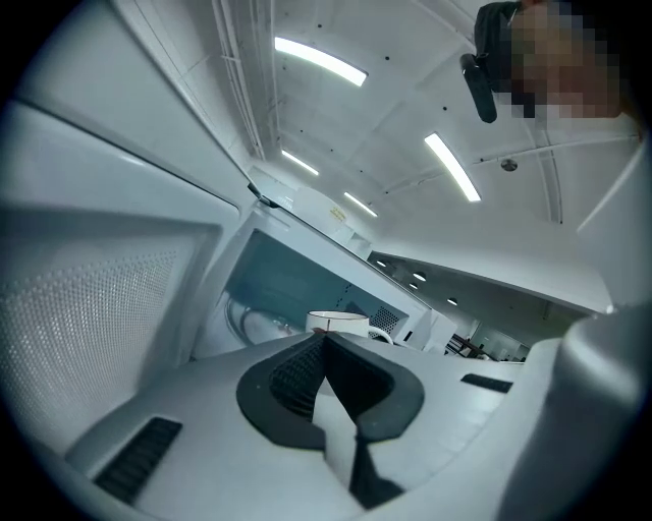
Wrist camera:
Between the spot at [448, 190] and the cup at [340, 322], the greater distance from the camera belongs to the spot at [448, 190].
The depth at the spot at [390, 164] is 3.25 m.
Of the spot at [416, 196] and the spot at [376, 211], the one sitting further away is the spot at [376, 211].
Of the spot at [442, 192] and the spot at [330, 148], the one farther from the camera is the spot at [330, 148].
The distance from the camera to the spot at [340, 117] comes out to 2.66 m.
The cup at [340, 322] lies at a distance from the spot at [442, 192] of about 4.13 m.
